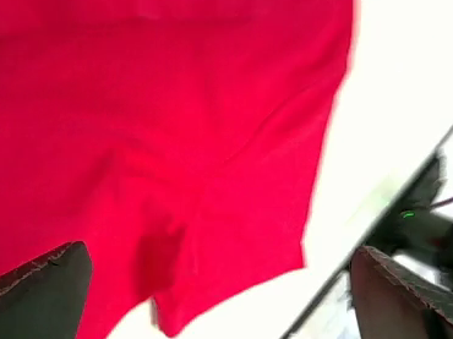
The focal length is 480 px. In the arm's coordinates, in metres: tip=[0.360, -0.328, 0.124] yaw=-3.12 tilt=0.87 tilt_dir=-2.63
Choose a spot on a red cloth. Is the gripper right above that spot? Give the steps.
Red cloth: pixel (112, 77)
Where the gripper would land: (54, 158)
Offset right in the picture ~ 0.034 m
Offset up in the picture ~ 0.029 m
Picture right, in the arm's axes = (cos(yaw), sin(yaw)) = (cos(-3.12), sin(-3.12)) = (-1.000, -0.022)
Picture up, in the arm's axes = (-sin(yaw), cos(yaw)) = (0.022, -1.000)
Move = offset right * picture right + offset up * picture up = 0.034 * (-1.000, -0.022) + 0.029 * (0.022, -1.000) = (-0.033, -0.030) m
New position = tip + move = (0.360, -0.328) + (-0.033, -0.030) = (0.327, -0.358) m
Length of the move = sqrt((-0.033)**2 + (-0.030)**2) = 0.045 m
Lined up (within 0.02 m)? 0.045 >= 0.02, so no
